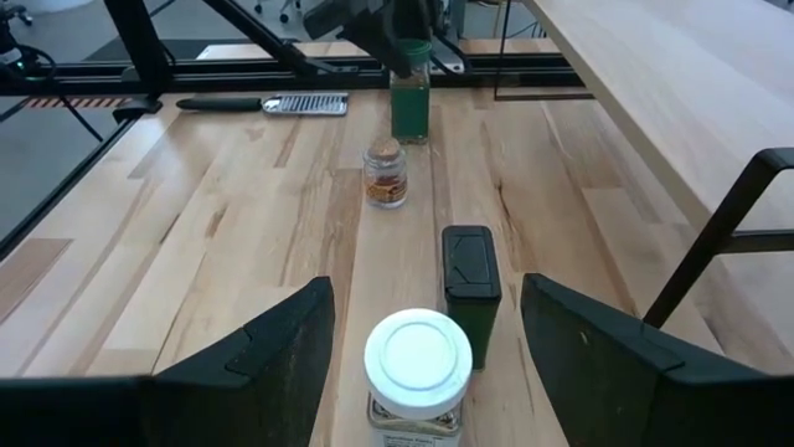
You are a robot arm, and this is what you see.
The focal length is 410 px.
How wide is the smooth white lid at (417, 352) where the fingers would close on it? Report lengths in centimetres. Reply in plain English.
Answer:
The width across the smooth white lid at (417, 352) works out to 4.3 centimetres.
